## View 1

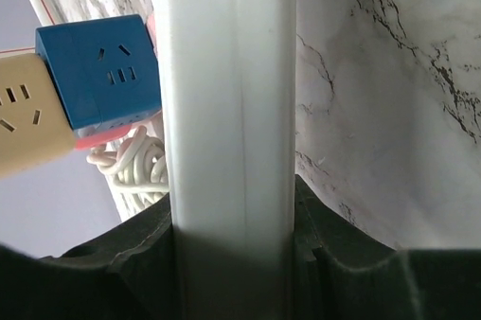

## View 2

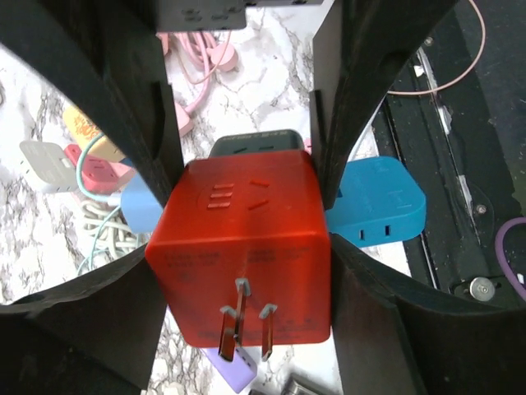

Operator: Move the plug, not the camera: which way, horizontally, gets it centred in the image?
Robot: Left.
